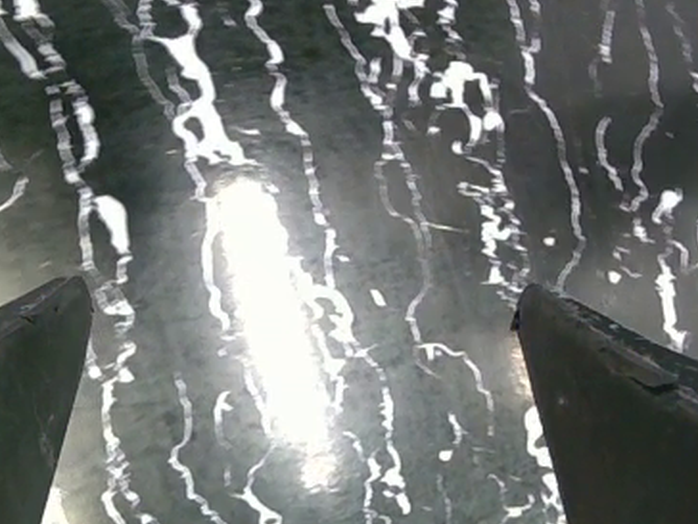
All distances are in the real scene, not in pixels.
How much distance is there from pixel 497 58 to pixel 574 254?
0.115 m

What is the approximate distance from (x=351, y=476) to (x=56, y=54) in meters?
0.246

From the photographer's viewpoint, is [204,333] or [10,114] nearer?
[10,114]

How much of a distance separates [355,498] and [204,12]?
24.9 centimetres

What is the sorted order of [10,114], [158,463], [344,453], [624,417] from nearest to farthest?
[624,417], [10,114], [158,463], [344,453]

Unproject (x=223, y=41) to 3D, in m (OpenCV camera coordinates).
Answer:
(-0.057, -0.100, 0.330)

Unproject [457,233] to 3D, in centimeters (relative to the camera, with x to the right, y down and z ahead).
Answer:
(5.5, -1.5, 38.7)

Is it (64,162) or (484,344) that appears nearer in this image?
(64,162)

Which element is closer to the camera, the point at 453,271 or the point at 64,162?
the point at 64,162

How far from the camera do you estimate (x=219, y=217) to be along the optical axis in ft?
1.124

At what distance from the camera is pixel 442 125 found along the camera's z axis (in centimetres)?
37.5

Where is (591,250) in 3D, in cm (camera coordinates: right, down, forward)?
(13.3, -0.7, 41.9)

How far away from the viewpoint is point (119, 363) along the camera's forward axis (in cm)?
33.7

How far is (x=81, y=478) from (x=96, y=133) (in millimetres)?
155

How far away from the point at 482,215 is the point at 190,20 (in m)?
0.176

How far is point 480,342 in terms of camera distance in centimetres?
40.2

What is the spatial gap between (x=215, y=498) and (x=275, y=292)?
102 millimetres

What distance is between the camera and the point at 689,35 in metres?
0.421

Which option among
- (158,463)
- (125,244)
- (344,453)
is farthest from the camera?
(344,453)

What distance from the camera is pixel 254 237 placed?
0.350 m

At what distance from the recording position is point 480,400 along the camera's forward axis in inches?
16.05

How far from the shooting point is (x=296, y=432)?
373mm

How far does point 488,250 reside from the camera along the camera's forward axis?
0.395 m
